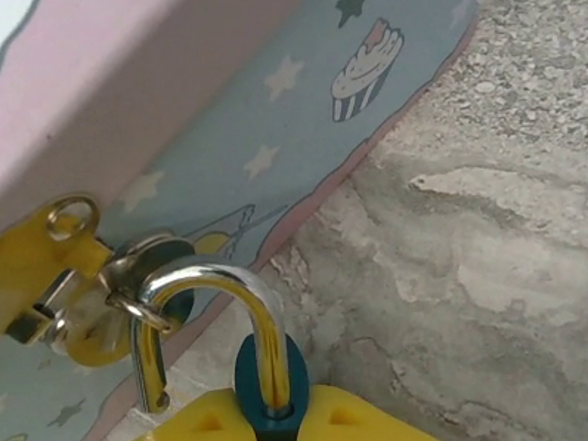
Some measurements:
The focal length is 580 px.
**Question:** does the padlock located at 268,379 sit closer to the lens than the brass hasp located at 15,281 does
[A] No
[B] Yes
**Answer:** [A]

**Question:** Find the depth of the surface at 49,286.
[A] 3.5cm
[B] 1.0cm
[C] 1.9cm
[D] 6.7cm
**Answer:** [D]

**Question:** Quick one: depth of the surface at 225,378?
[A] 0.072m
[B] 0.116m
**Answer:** [B]

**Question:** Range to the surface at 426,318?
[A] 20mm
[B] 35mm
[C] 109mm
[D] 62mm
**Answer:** [C]

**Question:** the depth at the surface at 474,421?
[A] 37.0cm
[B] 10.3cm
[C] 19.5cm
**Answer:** [B]

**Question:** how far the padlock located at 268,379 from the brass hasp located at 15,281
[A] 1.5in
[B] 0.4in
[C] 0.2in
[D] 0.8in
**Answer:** [A]

